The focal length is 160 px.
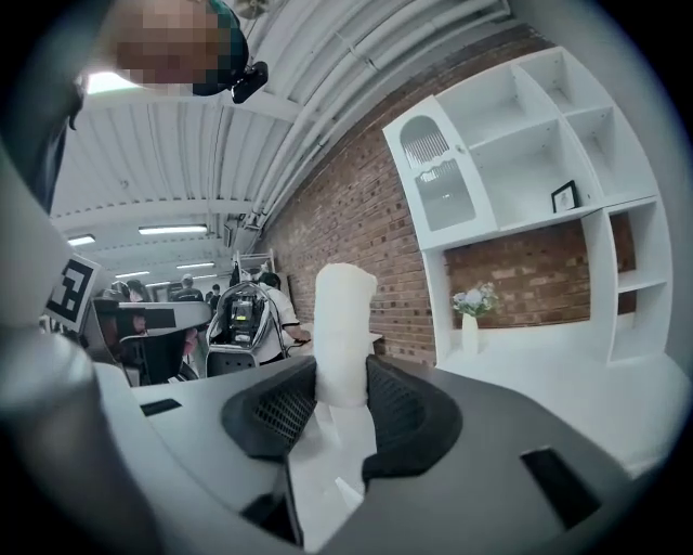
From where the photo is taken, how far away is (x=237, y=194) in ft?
7.405

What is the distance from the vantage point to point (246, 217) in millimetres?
2679

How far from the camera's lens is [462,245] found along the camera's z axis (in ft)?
2.413

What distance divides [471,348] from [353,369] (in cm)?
79.2

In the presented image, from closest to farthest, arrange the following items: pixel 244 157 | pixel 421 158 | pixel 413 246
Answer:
pixel 421 158, pixel 413 246, pixel 244 157

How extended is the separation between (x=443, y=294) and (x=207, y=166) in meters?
2.773

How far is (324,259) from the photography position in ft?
5.528

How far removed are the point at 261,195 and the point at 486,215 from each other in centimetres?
228.9

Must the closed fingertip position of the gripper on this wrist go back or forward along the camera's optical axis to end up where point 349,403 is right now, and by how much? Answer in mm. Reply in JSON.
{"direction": "back", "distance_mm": 19}

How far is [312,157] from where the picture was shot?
1523mm

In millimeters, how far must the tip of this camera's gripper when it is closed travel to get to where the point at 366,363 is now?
25

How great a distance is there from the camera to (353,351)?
0.324ft

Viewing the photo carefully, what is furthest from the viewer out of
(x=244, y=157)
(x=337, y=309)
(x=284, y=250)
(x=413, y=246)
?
(x=284, y=250)

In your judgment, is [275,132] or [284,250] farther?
[284,250]

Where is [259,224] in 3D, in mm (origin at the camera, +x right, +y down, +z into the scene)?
(-1494, -855, 2655)

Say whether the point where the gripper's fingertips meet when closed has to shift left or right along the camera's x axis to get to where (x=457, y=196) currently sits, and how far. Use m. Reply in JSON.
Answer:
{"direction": "right", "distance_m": 0.419}

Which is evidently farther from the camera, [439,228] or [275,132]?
[275,132]

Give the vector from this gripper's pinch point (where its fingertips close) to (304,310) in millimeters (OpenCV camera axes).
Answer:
(-519, 460, 2052)

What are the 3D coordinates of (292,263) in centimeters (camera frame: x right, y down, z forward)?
(-72.4, -12.9, 227.7)

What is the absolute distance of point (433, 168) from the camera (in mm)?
529

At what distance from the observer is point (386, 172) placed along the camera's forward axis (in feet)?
3.382

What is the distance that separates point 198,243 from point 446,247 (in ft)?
16.484

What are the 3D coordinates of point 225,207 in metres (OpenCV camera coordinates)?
(-1.984, -1.104, 2.297)

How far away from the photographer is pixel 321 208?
5.391 feet

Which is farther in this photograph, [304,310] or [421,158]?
[304,310]

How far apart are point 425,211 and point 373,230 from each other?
0.608 meters
